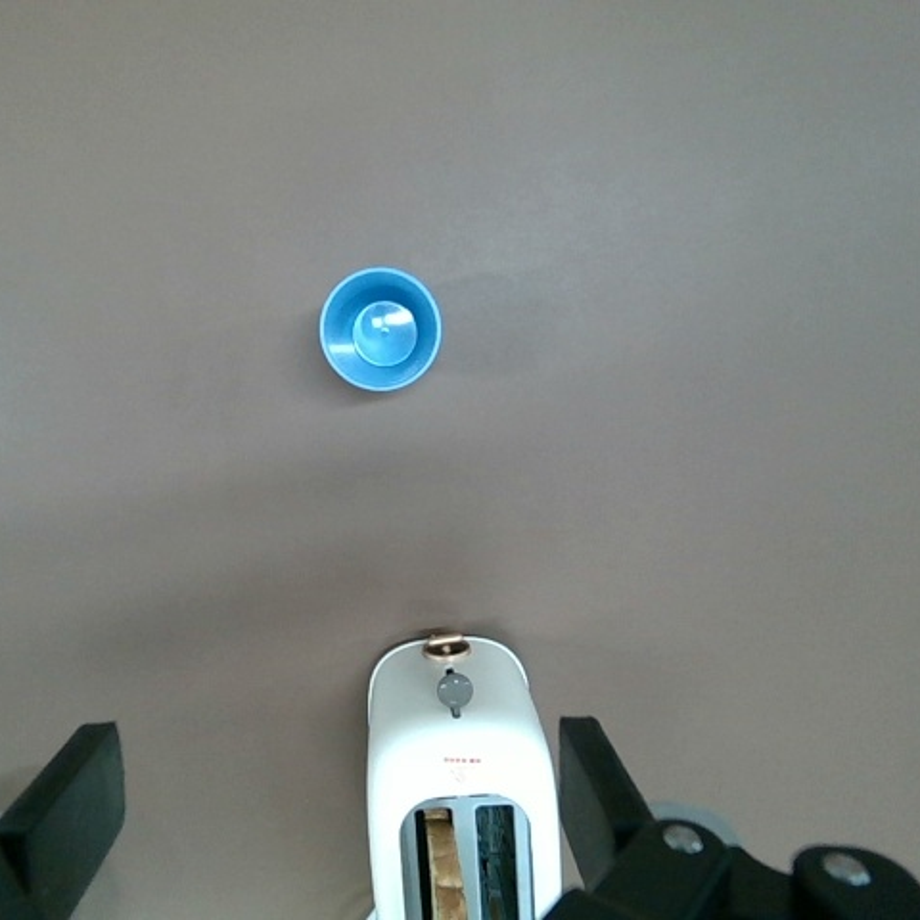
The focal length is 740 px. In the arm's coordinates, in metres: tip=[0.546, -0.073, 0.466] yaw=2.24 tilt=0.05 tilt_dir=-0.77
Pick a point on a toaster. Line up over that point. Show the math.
Toaster: pixel (462, 767)
Spot straight below the gripper: (400, 465)
Error right in the picture ≈ 0.044 m
Error up in the picture ≈ -0.186 m
Picture right, in the arm's axes = (cos(yaw), sin(yaw)) = (cos(2.24), sin(2.24)) = (-0.620, 0.784)
Picture up, in the arm's axes = (-sin(yaw), cos(yaw)) = (-0.784, -0.620)
Move = error right × picture right + error up × picture up = 0.044 × (-0.620, 0.784) + (-0.186) × (-0.784, -0.620) = (0.119, 0.150) m
Goal = tip + move = (0.546, -0.073) + (0.119, 0.150) = (0.665, 0.077) m
Length of the move = √(0.119² + 0.150²) = 0.191 m
Lined up before the move (within 0.02 m)? 0.191 ≥ 0.02, so no
